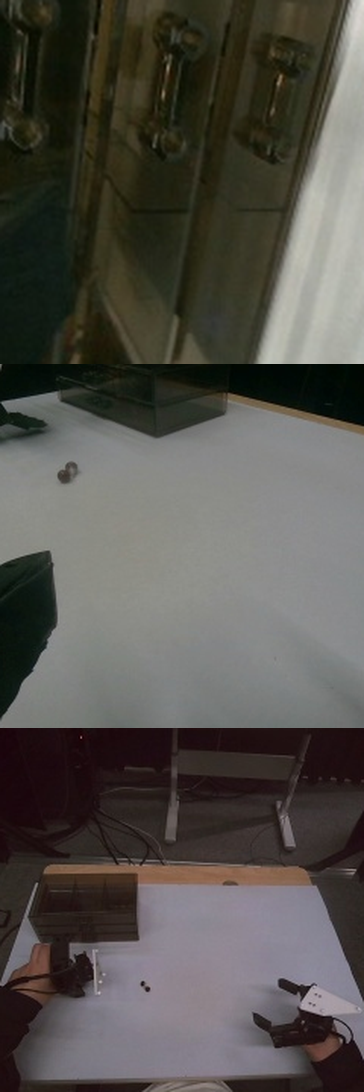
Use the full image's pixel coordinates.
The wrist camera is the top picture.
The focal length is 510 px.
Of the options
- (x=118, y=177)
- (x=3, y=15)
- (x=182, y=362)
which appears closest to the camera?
(x=3, y=15)

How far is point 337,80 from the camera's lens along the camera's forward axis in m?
0.148

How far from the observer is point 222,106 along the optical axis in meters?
0.139

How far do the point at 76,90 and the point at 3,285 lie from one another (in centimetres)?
5.8

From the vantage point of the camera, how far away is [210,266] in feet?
0.521

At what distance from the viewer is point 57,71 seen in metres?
0.119

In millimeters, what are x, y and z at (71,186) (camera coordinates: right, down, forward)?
(-26, 1, 130)

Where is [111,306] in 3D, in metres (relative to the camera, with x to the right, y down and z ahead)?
(-0.019, 0.035, 0.149)

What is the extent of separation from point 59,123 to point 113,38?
0.076 feet

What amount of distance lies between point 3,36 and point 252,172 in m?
0.075

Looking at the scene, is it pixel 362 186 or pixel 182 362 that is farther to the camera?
pixel 182 362

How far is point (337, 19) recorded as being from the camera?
14.4 cm

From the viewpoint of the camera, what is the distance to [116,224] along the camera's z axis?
0.458ft

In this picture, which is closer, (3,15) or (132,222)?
(3,15)

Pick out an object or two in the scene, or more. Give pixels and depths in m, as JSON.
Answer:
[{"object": "box", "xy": [207, 172], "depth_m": 0.145}]

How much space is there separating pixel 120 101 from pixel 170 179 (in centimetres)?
2.6

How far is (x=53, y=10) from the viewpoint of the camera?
0.115 meters

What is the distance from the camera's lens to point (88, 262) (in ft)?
0.460
